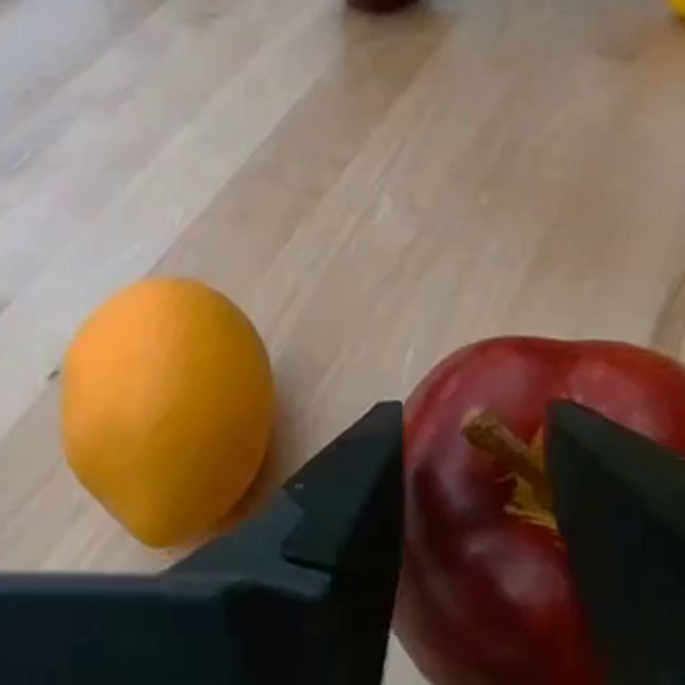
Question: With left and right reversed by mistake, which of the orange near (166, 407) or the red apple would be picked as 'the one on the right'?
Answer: the orange

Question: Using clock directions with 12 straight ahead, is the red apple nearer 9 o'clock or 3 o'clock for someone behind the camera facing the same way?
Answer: 3 o'clock

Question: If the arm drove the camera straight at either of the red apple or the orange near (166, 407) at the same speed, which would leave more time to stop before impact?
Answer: the orange

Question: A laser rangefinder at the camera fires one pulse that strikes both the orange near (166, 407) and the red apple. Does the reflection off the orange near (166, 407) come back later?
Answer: yes

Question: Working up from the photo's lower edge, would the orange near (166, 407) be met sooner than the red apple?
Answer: no

